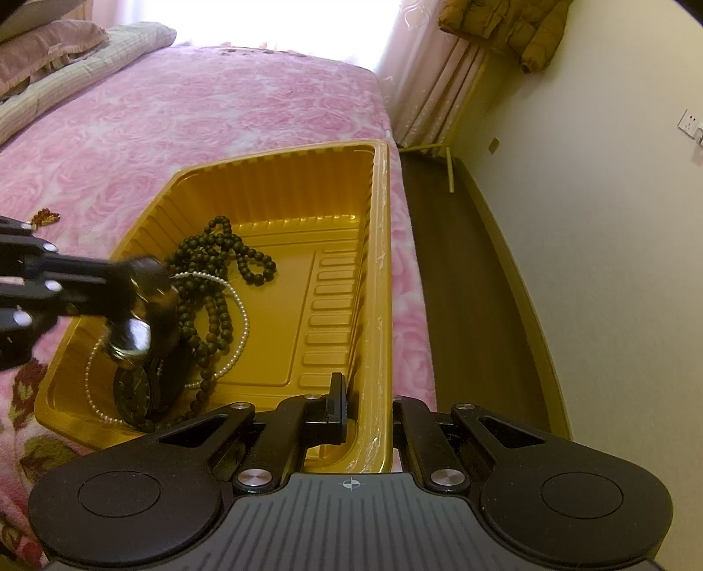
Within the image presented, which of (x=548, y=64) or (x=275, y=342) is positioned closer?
(x=275, y=342)

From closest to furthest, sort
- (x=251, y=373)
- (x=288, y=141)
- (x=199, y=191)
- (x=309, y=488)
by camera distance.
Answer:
(x=309, y=488), (x=251, y=373), (x=199, y=191), (x=288, y=141)

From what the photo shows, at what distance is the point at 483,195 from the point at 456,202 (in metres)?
0.17

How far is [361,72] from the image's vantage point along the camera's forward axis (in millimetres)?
939

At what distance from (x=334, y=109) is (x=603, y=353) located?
1.03 m

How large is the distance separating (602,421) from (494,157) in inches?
56.38

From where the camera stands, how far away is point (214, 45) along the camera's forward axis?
1278 millimetres

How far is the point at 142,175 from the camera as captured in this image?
13.40 inches

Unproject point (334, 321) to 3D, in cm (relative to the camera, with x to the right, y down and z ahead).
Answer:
(-1.1, 1.2, 21.2)

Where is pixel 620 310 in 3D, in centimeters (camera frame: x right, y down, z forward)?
(83.1, 2.2, 76.7)

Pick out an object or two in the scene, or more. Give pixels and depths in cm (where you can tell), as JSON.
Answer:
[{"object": "bed", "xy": [198, 101], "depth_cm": 53.8}, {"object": "wristwatch", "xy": [132, 340]}, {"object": "tray", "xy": [281, 175], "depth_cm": 27.4}, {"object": "small red-and-gold trinket", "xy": [44, 217]}]

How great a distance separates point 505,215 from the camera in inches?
56.87

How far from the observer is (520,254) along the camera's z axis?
1314mm

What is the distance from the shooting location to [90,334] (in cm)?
15.0

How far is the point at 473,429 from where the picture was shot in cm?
7.0

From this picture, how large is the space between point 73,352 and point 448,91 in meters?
1.95

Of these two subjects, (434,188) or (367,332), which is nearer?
(367,332)

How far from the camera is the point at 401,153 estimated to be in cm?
188.3
